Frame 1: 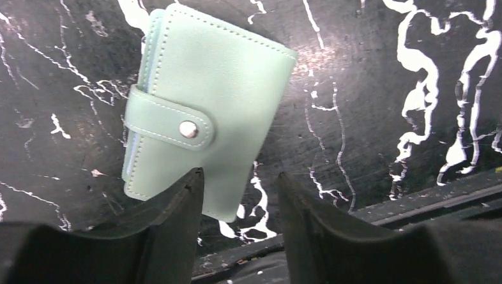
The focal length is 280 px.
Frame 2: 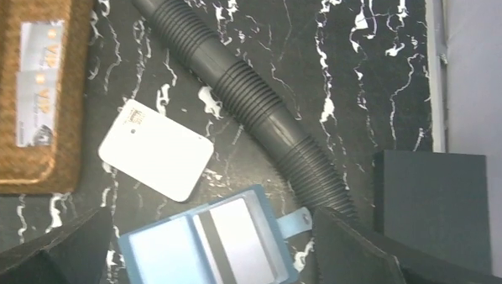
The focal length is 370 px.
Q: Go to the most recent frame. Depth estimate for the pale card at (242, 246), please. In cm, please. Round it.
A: 35
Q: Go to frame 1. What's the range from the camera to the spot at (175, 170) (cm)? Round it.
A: 15
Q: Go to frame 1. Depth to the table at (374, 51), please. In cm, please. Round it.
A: 16
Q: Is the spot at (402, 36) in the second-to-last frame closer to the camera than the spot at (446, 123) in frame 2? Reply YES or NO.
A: YES
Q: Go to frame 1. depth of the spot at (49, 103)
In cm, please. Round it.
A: 15
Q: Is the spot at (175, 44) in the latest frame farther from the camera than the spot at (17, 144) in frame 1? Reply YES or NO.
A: YES
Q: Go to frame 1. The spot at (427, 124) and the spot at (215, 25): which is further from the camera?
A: spot at (427, 124)
